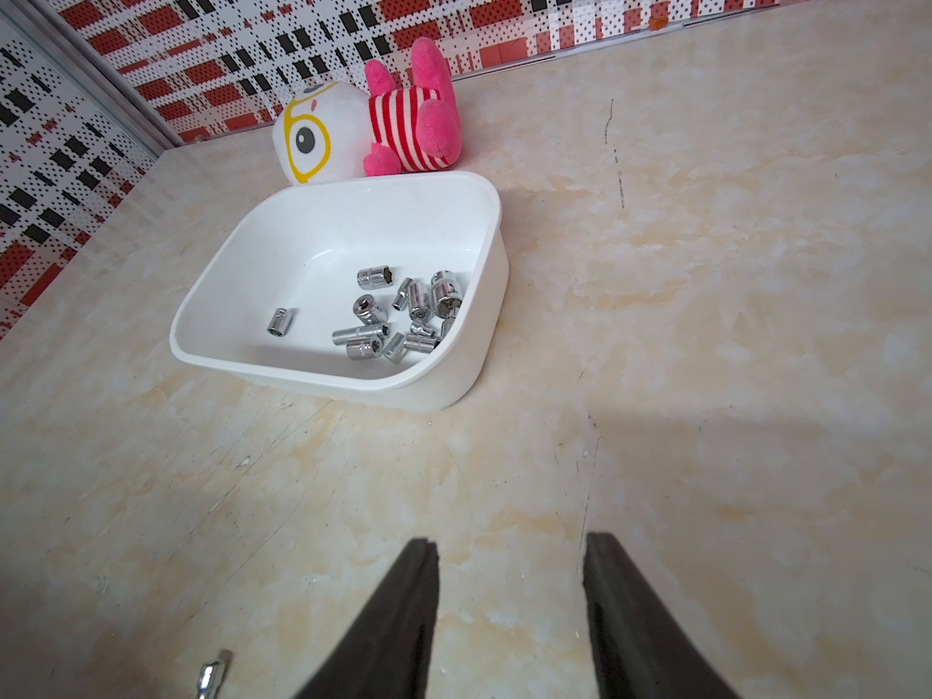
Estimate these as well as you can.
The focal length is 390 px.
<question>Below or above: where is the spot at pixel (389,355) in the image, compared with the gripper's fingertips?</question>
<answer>Above.</answer>
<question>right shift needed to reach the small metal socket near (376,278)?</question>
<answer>No.</answer>
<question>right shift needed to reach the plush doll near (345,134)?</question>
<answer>No.</answer>
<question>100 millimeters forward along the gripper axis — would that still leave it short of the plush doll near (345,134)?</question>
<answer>Yes.</answer>
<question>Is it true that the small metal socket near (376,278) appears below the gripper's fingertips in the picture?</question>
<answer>No.</answer>
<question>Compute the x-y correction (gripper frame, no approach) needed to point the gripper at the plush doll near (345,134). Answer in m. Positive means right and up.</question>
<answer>-0.154, 0.088</answer>
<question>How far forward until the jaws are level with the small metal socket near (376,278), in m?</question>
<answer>0.262</answer>
